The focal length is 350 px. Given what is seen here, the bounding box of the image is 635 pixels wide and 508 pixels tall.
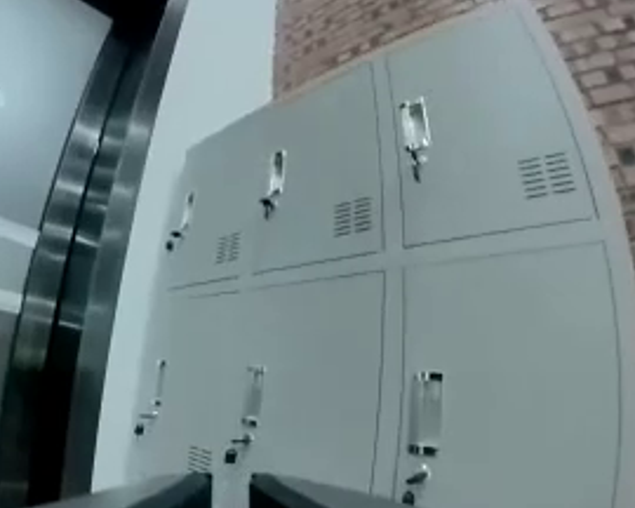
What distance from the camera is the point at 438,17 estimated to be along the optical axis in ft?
3.84

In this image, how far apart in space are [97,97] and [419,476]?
4.263 ft

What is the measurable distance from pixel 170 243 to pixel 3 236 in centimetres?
45.2

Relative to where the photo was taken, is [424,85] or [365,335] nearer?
[365,335]

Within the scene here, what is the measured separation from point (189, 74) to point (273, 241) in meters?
0.80

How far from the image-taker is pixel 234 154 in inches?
33.08

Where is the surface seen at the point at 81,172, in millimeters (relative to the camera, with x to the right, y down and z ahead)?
(-688, -263, 902)

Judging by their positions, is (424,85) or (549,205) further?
(424,85)

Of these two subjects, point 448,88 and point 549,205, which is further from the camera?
point 448,88

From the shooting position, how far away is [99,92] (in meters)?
0.99

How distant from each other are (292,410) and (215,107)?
1.04m

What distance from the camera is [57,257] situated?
80.1cm

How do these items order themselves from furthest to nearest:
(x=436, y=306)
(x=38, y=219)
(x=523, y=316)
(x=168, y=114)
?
(x=168, y=114), (x=38, y=219), (x=436, y=306), (x=523, y=316)

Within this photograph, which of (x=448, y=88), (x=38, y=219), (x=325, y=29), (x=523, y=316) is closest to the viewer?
(x=523, y=316)

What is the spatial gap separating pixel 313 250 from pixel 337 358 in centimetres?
19.1

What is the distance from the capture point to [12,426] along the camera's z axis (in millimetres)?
607

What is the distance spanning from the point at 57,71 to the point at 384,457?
1.31 m

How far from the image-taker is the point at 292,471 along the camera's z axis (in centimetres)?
48.8

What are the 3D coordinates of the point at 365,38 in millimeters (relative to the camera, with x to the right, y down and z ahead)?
(213, -827, 1318)

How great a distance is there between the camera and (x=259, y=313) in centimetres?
63.3

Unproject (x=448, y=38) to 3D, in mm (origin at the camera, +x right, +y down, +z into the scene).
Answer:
(249, -389, 616)

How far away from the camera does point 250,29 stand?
57.96 inches

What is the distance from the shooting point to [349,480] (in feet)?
1.46
